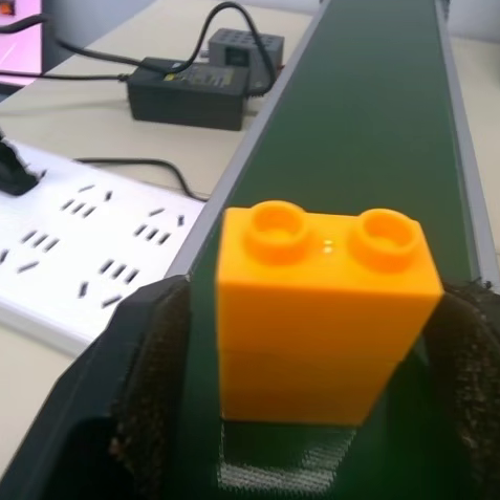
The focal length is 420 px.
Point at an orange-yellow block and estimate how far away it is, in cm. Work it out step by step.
Location: (323, 312)
Edges: (217, 312), (422, 327)
Size in the image = sqrt((422 - 217)**2 + (327 - 312)**2) = 206 px
Real size ~ 3.6 cm
Depth = focal length * real size / size in the image = 420 * 3.6 / 206 = 7.3 cm
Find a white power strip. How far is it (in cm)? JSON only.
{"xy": [49, 269], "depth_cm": 17.1}
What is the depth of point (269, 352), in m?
0.077
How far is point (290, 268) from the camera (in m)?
0.069
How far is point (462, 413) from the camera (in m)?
0.078
